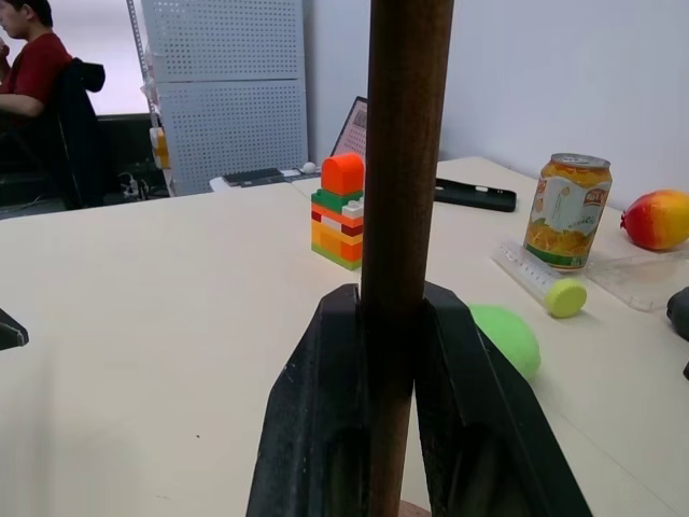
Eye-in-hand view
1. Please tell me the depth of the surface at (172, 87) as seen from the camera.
119 centimetres
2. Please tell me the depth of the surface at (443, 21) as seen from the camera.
6 centimetres
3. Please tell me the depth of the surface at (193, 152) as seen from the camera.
129 centimetres
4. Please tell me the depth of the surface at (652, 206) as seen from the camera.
46 centimetres
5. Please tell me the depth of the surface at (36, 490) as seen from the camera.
22 centimetres
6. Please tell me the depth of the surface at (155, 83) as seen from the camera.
117 centimetres
